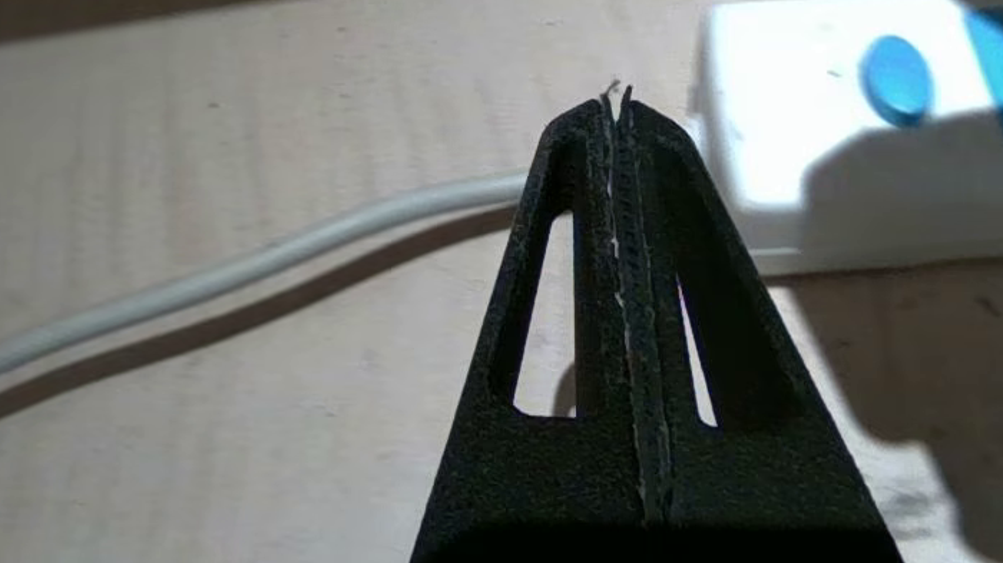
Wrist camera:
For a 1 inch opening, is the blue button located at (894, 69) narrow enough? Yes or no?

Yes.

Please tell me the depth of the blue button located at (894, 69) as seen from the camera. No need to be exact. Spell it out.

Seven inches.

